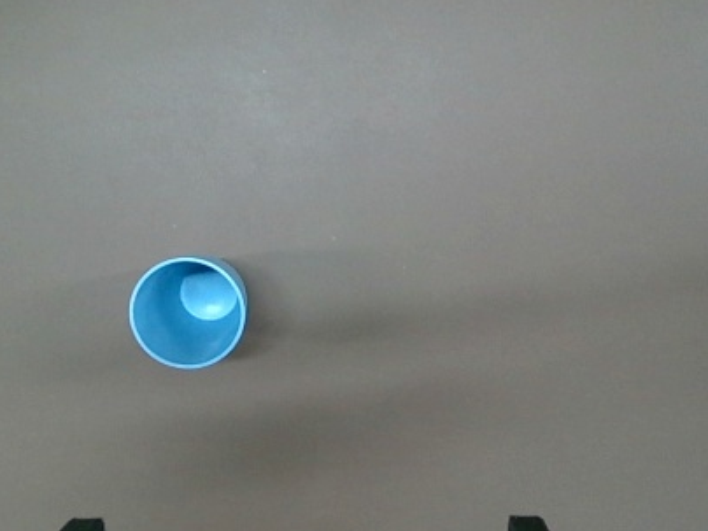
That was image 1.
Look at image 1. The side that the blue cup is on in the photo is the left.
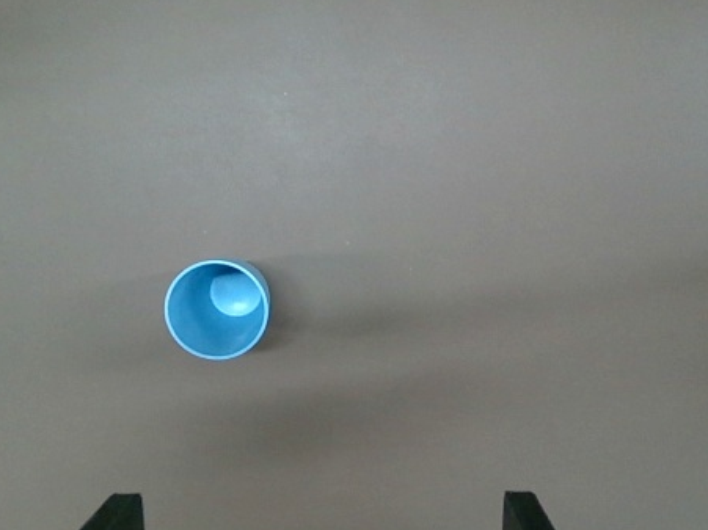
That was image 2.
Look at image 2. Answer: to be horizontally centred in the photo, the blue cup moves right.
